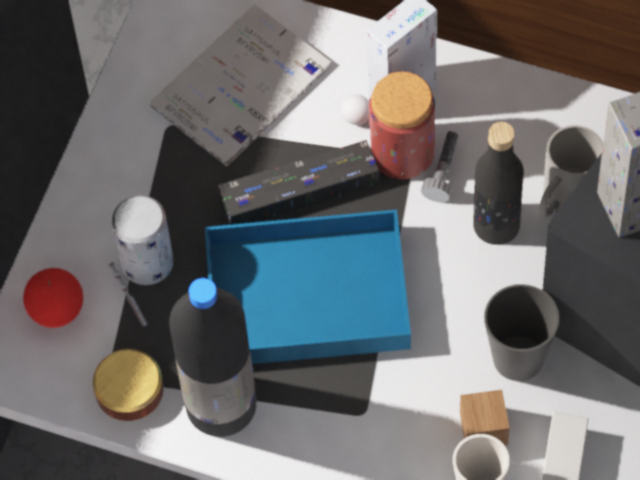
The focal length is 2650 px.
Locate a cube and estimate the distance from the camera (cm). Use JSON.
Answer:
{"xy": [484, 415], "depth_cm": 317.8}

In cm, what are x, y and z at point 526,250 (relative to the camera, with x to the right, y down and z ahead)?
(26.1, 1.3, 333.8)

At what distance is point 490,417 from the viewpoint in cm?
317.6

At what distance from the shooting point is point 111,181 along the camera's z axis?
340.5cm

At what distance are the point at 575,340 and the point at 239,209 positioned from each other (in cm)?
45.4

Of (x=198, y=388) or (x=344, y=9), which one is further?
(x=344, y=9)

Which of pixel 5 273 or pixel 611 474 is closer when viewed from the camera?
pixel 611 474

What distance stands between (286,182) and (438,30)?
537 millimetres

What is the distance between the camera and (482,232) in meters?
3.328

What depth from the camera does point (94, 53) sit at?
14.531 feet

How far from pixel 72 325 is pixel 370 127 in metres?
0.449

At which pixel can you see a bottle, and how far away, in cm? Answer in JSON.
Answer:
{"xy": [498, 188], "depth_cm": 321.7}

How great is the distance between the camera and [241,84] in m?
3.453

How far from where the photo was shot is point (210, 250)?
3345mm

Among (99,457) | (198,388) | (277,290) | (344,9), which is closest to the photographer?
(198,388)

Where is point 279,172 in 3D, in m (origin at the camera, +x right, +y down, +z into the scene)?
(-0.051, -0.086, 3.359)

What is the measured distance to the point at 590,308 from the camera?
3156mm

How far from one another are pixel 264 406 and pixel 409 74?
451 mm

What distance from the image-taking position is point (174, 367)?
10.752 ft
